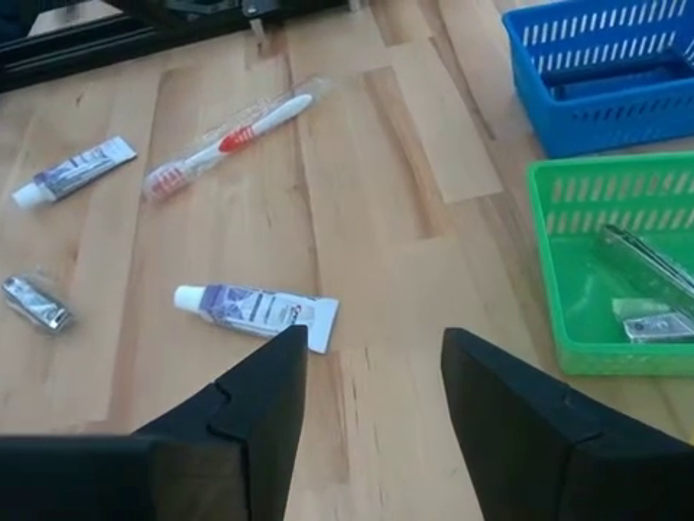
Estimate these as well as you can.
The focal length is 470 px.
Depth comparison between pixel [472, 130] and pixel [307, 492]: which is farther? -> Pixel [472, 130], it's more distant.
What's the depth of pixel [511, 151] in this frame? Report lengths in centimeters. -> 34.4 centimetres from the camera.
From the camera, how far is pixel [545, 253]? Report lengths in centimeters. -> I'd estimate 22.6 centimetres.
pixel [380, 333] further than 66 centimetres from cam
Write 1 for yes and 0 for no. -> 0
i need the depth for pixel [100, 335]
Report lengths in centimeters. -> About 30.9 centimetres from the camera.
